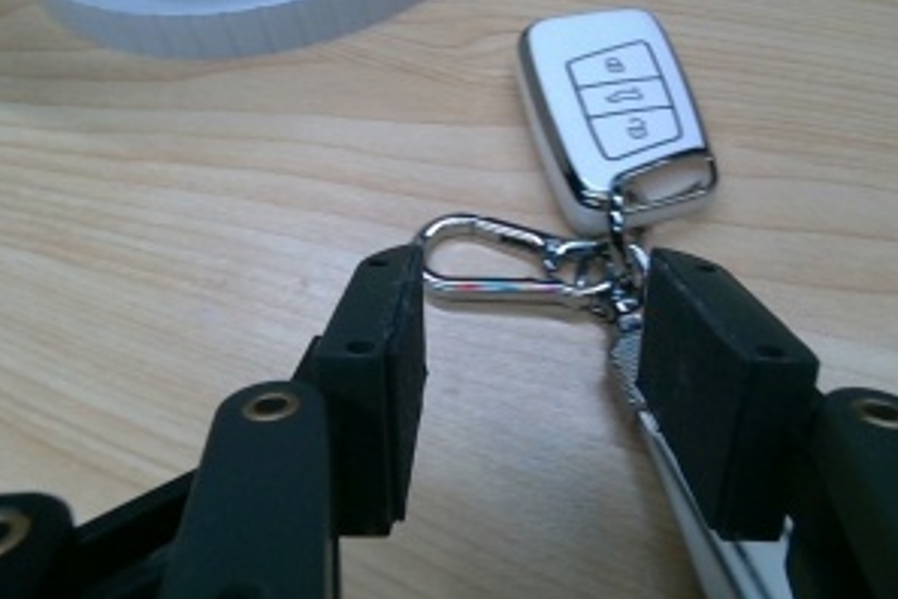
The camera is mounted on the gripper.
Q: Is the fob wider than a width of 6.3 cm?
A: no
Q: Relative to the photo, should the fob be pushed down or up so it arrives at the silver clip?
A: down
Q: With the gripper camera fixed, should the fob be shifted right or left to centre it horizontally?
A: left
